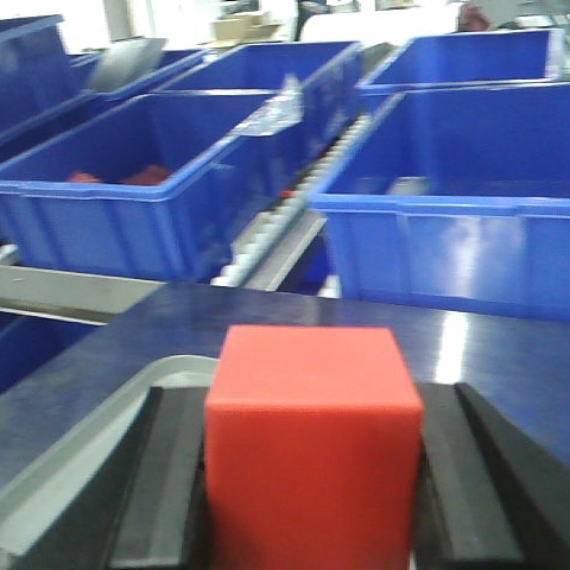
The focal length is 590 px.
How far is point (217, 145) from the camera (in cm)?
89.5
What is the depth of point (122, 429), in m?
0.534
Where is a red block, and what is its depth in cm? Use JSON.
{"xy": [310, 451], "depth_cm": 8.7}
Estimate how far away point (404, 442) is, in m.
0.088
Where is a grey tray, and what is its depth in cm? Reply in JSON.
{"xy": [70, 475], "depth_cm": 48.0}
